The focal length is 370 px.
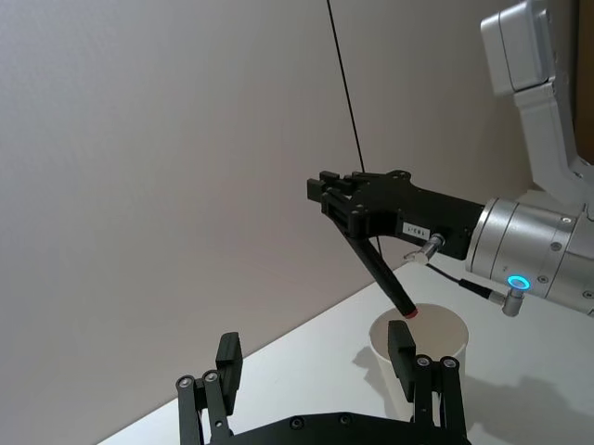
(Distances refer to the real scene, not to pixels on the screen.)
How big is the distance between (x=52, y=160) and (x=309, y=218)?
0.324 metres

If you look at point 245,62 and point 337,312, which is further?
point 337,312

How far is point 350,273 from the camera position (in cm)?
59.9

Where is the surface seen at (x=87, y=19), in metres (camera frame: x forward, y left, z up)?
(0.370, 0.216, 0.203)

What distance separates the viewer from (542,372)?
0.396 metres

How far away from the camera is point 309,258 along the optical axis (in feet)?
1.825

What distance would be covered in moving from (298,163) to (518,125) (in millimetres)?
473

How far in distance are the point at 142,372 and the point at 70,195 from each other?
0.790ft

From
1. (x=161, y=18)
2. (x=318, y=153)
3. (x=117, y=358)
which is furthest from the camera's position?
(x=318, y=153)

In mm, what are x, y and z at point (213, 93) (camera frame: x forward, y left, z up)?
(444, 104, 151)

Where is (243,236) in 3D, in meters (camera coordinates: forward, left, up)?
(0.500, 0.075, -0.027)

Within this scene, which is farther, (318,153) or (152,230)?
(318,153)

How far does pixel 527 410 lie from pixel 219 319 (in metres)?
0.371

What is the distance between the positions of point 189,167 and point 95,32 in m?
0.168

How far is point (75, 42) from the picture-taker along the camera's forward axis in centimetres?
37.0

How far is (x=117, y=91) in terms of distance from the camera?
39.6 centimetres

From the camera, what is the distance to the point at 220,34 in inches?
17.08

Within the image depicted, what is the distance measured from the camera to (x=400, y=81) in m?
0.562

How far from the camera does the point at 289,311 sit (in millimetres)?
558

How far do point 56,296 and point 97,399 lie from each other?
14.5 centimetres

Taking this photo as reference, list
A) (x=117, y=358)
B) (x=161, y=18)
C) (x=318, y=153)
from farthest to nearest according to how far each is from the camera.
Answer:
(x=318, y=153), (x=117, y=358), (x=161, y=18)

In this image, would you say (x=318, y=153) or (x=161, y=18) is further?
(x=318, y=153)

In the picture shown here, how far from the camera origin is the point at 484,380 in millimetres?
400
